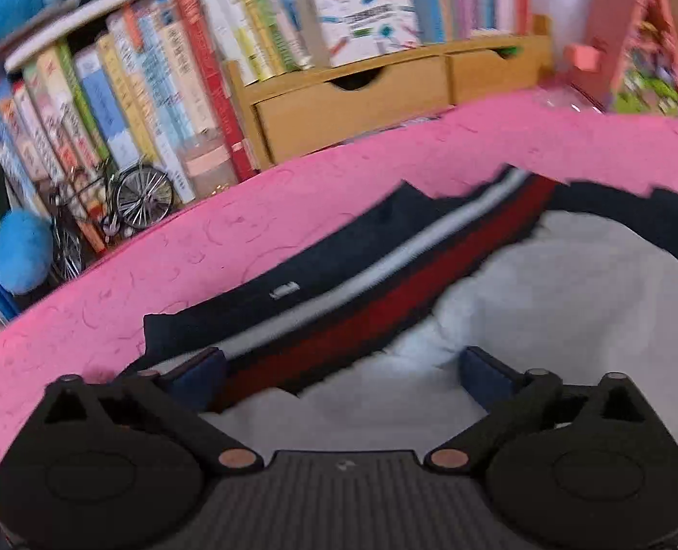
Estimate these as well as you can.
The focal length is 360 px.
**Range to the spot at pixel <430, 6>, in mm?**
Looks like 336mm.

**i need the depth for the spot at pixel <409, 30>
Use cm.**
I'd say 32.1cm.

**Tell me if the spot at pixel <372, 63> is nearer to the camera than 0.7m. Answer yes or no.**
yes

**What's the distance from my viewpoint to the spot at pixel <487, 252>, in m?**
About 0.148m from the camera.

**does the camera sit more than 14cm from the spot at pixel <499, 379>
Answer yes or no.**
no

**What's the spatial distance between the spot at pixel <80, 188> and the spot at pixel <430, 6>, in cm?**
Best guess: 43.7cm.

